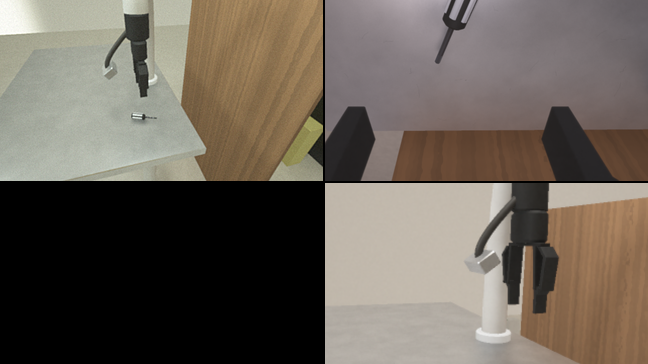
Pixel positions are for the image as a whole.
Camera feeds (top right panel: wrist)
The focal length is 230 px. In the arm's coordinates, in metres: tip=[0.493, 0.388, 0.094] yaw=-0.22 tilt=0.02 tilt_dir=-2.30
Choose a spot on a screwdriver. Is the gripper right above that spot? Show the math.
Screwdriver: at (461, 3)
Going straight down, the gripper lands at: (460, 21)
Error right in the image ≈ 0.001 m
Error up in the image ≈ 0.016 m
Image right, in the arm's axes = (cos(yaw), sin(yaw)) = (cos(-0.22), sin(-0.22)) = (0.976, -0.218)
Image up, in the arm's axes = (-sin(yaw), cos(yaw)) = (0.218, 0.976)
Move = error right × image right + error up × image up = 0.001 × (0.976, -0.218) + 0.016 × (0.218, 0.976) = (0.004, 0.015) m
Target = tip + move = (0.493, 0.388) + (0.004, 0.015) = (0.497, 0.403) m
Distance to move = √(0.004² + 0.015²) = 0.016 m
Lined up (within 0.02 m)? 0.016 < 0.02, so yes
